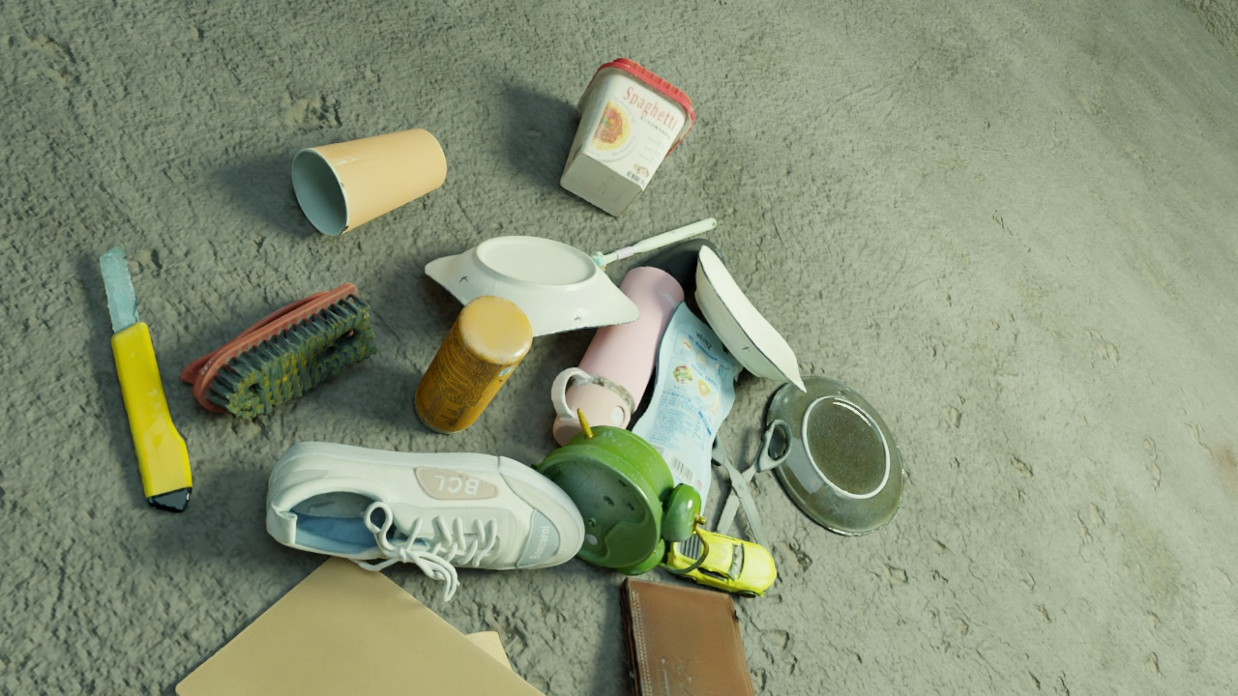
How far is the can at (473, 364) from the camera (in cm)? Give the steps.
Edges: (512, 302), (428, 428)
Real size across the view ≈ 12.1 cm
Size in pixels = √((512 − 428)² + (428 − 302)²) = 151 px
Focal length ≈ 890 px
Distance = focal length × real size / size in pixels = 890 × 12.1 / 151 = 71.3 cm
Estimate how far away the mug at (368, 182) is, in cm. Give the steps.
Edges: (295, 196), (447, 169)
Real size across the view ≈ 14.0 cm
Size in pixels = √((447 − 295)² + (196 − 169)²) = 154 px
Distance = focal length × real size / size in pixels = 890 × 14.0 / 154 = 80.9 cm
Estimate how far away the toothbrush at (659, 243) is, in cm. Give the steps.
Edges: (594, 263), (716, 220)
Real size across the view ≈ 13.9 cm
Size in pixels = √((716 − 594)² + (263 − 220)²) = 129 px
Distance = focal length × real size / size in pixels = 890 × 13.9 / 129 = 95.9 cm
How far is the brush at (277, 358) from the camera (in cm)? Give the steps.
Edges: (197, 402), (369, 307)
Real size across the view ≈ 15.5 cm
Size in pixels = √((369 − 197)² + (402 − 307)²) = 196 px
Distance = focal length × real size / size in pixels = 890 × 15.5 / 196 = 70.4 cm
